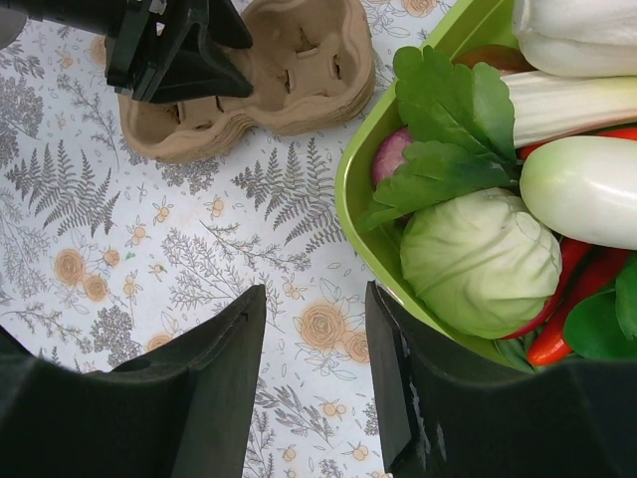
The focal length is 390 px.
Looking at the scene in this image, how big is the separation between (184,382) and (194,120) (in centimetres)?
33.8

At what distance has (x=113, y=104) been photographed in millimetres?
411

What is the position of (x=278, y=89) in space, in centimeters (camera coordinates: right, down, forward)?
(-3.4, -12.9, 32.5)

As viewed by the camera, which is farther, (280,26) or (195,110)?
(195,110)

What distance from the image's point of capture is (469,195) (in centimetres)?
23.1

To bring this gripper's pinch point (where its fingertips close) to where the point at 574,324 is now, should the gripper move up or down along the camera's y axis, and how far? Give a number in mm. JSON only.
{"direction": "down", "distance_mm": 31}

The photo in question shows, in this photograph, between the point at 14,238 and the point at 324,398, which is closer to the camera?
the point at 324,398

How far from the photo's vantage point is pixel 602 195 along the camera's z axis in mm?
192

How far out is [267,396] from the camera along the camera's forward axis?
37.6cm

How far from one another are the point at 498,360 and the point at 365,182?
0.160 meters

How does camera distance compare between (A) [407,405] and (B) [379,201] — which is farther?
(B) [379,201]

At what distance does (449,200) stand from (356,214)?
6.8cm

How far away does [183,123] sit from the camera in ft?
1.185

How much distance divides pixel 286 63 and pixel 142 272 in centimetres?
25.2

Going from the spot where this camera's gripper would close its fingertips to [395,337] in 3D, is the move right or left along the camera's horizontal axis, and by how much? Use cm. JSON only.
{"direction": "right", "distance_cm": 2.0}

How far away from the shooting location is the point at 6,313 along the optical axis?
450 millimetres

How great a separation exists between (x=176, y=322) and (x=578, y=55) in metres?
0.386

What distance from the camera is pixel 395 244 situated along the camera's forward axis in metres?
0.300

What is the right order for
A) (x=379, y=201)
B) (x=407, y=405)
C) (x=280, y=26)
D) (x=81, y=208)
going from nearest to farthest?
(x=407, y=405) → (x=379, y=201) → (x=280, y=26) → (x=81, y=208)

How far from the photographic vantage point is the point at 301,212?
36.5 centimetres

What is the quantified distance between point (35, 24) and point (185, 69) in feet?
1.054

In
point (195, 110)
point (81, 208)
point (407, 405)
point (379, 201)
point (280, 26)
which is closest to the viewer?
point (407, 405)

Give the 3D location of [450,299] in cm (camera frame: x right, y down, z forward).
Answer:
(7.9, 3.4, 23.6)

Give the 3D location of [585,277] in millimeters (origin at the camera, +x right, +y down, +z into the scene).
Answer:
(180, 23, 261)

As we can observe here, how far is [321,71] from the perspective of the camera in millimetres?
326

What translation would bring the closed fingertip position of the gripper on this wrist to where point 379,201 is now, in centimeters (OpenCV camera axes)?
(4.0, -4.5, 9.7)

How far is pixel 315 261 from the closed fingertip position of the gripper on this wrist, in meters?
0.213
